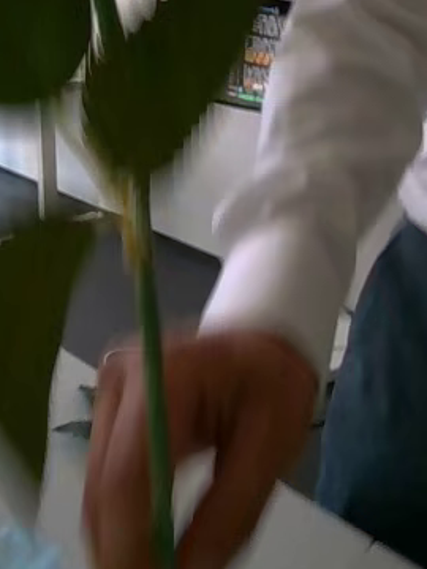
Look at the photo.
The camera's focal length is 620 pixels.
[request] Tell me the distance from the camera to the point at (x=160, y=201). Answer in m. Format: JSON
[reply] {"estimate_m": 2.81}
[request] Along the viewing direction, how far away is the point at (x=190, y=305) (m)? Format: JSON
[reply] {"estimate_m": 2.35}
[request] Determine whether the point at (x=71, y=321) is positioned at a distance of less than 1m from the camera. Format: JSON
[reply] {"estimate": false}
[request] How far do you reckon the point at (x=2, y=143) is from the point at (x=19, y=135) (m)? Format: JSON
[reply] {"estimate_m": 0.20}
